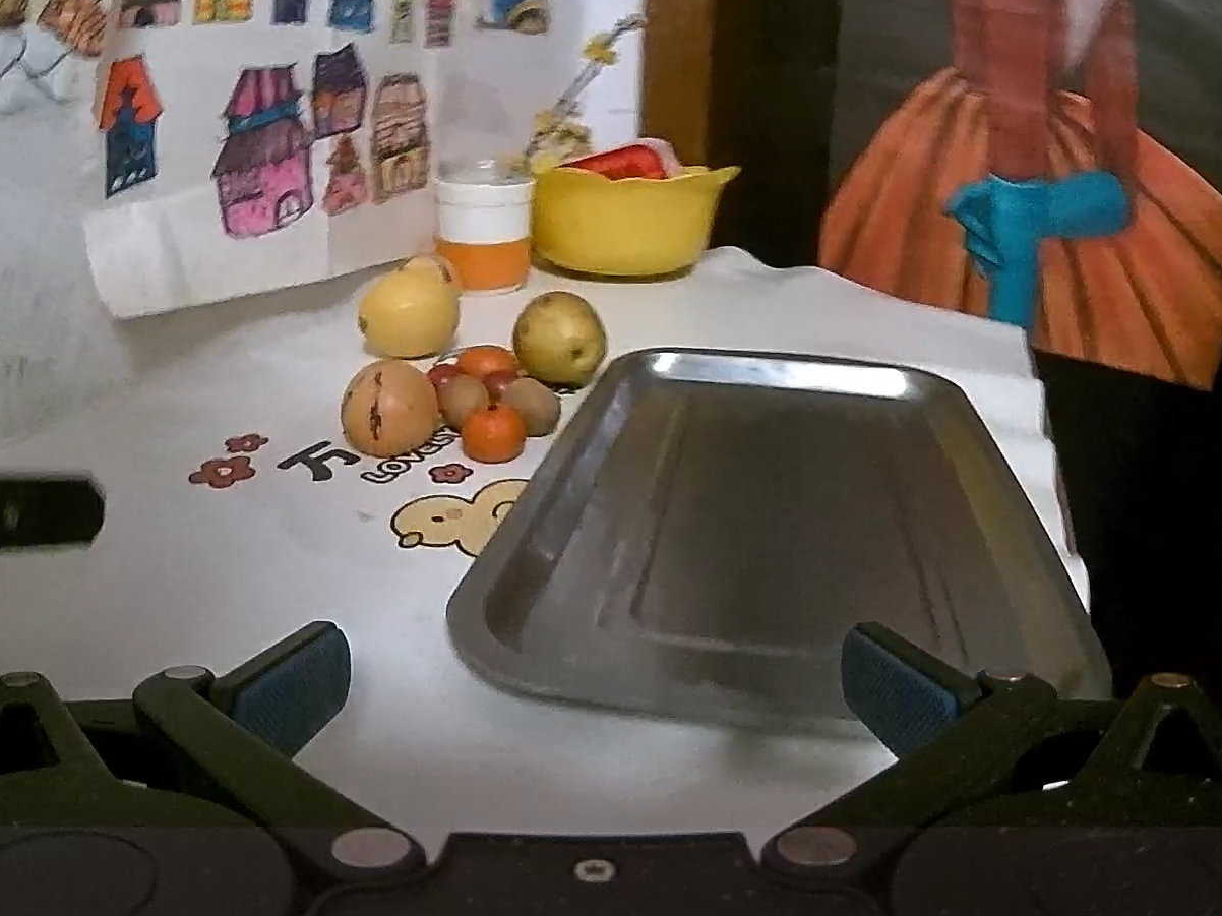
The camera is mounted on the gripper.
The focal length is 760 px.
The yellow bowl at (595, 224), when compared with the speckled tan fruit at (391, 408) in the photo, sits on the right.
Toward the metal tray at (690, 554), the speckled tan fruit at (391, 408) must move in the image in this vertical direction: down.
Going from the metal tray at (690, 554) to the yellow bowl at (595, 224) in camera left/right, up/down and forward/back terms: 3.5 cm to the left, 22.6 cm up and 34.3 cm forward.
